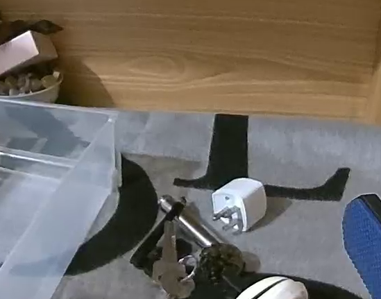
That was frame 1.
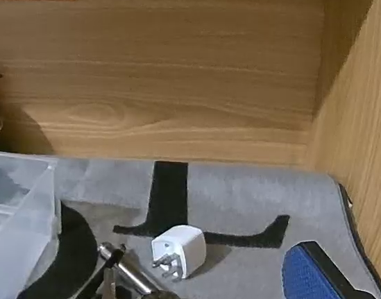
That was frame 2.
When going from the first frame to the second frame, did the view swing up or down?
up
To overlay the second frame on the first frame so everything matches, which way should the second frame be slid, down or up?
up
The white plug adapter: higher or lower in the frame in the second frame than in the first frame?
lower
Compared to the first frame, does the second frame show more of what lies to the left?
no
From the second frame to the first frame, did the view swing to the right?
no
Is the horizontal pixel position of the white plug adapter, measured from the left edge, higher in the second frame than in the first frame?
no
